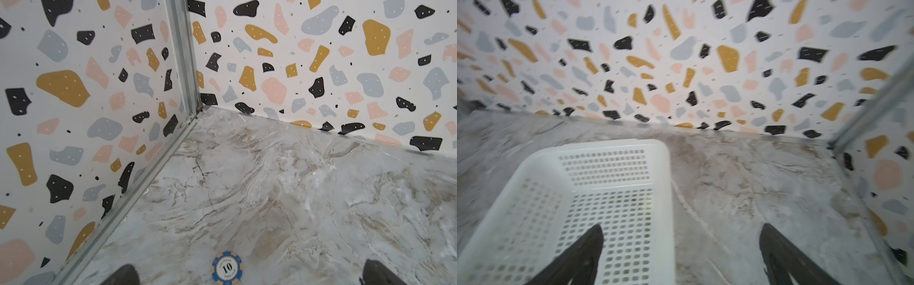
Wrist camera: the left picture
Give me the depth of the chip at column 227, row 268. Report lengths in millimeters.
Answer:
about 289 mm
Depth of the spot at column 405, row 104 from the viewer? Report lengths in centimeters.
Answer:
about 41.1 cm
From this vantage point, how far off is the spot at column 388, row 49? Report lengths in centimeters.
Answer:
about 37.4 cm
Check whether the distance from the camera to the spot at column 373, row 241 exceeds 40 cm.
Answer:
nope
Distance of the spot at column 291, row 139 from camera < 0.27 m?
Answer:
nope
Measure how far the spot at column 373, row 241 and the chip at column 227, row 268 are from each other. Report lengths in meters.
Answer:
about 0.209 m
